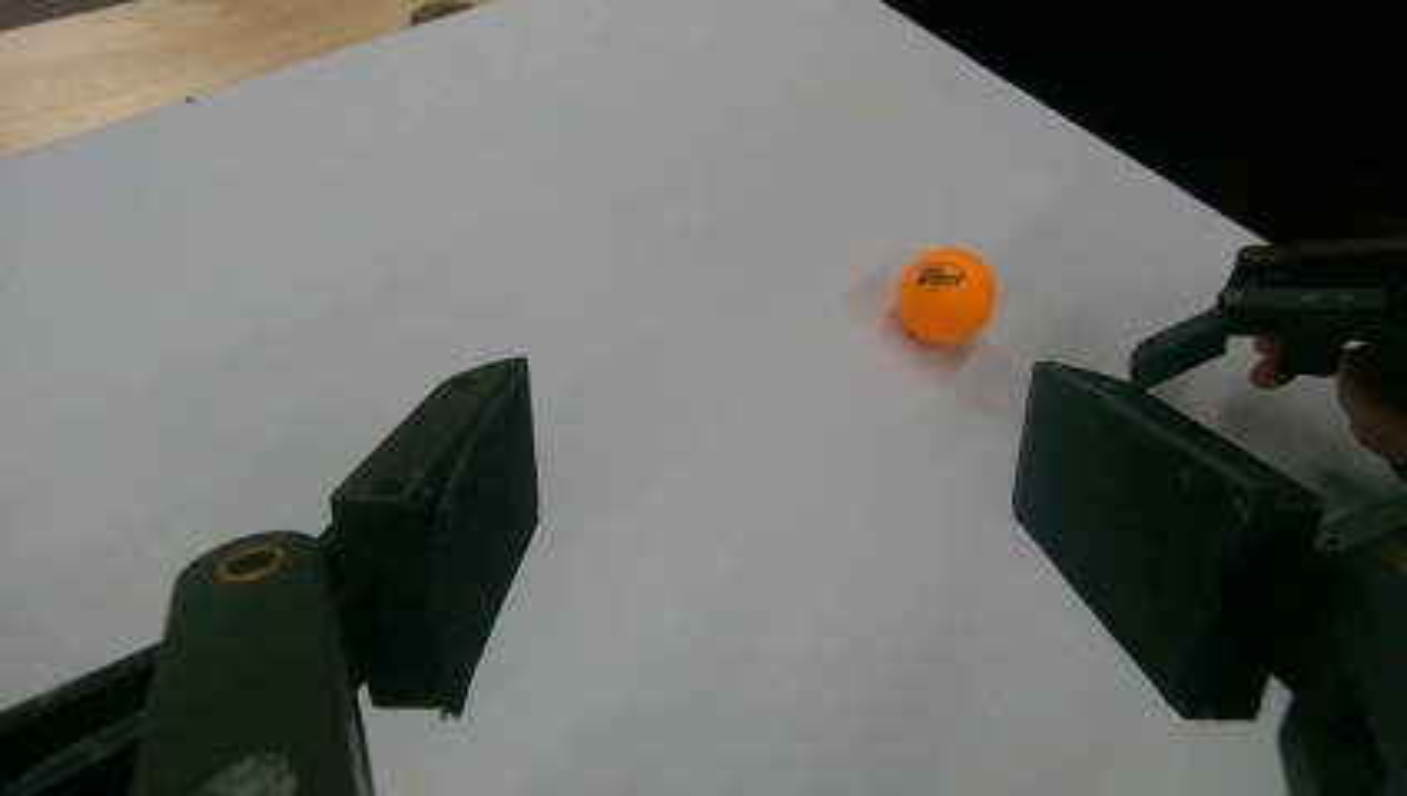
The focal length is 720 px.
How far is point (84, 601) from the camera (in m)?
0.188
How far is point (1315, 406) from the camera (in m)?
0.356
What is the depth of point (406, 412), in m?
0.238
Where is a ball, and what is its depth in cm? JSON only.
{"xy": [947, 296], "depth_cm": 28.7}
